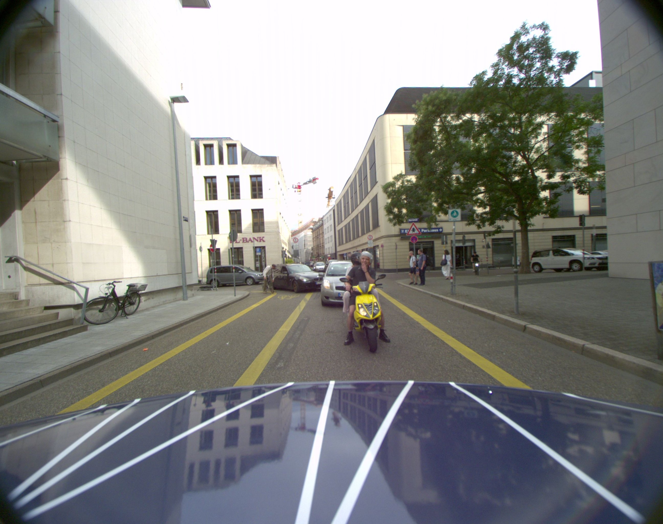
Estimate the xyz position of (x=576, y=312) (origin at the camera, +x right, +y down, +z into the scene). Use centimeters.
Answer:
(570, 112, 545)

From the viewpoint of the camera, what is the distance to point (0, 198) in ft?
17.7

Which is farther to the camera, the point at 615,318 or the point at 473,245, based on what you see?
the point at 473,245

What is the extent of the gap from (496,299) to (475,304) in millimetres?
1021

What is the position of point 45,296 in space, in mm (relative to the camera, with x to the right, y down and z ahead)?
(-6861, 772, 5554)

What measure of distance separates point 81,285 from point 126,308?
53.7 inches

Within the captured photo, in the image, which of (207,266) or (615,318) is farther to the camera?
(207,266)

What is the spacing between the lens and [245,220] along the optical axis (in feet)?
82.2

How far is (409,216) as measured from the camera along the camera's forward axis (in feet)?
51.7

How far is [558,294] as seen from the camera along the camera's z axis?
24.7 ft

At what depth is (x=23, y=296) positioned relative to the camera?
5.50m

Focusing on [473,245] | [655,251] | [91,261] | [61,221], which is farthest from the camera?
[473,245]

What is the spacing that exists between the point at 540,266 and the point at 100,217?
78.1ft

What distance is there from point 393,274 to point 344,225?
3267 cm

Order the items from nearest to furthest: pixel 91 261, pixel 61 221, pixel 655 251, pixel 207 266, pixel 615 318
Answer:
pixel 615 318 → pixel 61 221 → pixel 91 261 → pixel 655 251 → pixel 207 266

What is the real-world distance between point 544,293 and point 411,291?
4.93m

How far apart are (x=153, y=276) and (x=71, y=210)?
3272 millimetres

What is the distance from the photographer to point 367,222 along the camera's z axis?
34.8 meters

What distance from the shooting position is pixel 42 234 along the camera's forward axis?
218 inches

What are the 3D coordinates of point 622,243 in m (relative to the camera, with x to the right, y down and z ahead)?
(11.01, -0.82, 8.85)

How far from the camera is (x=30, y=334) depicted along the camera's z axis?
15.8 feet

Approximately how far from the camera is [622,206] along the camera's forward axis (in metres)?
8.79
